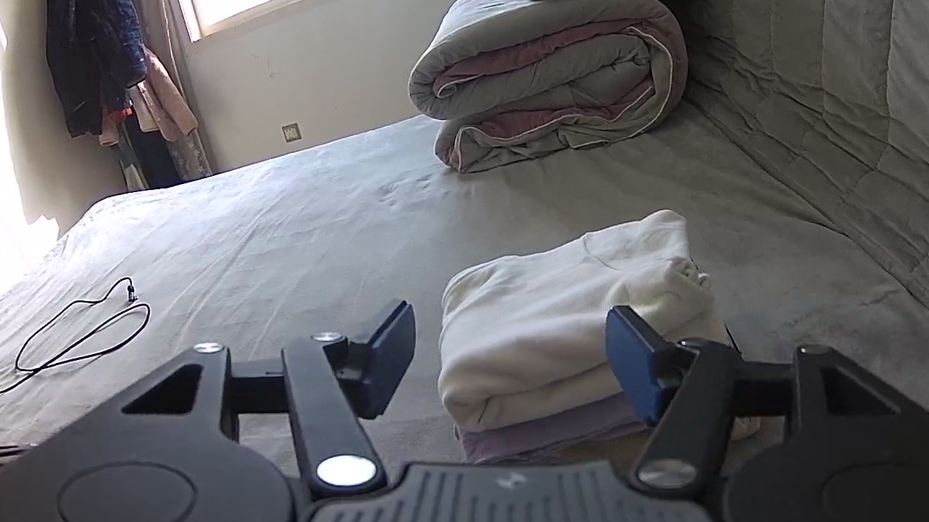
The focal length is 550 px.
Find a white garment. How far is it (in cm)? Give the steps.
Pixel: (522, 342)
Opposite edges: (440, 362), (709, 281)
Size in the image = sqrt((709 - 440)^2 + (362 - 281)^2) = 281 px
Physical size ≈ 16.2 cm
Distance = focal length * physical size / size in the image = 550 * 16.2 / 281 = 31.7 cm
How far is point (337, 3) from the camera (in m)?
2.346
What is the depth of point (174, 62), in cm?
230.1
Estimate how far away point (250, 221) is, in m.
1.073
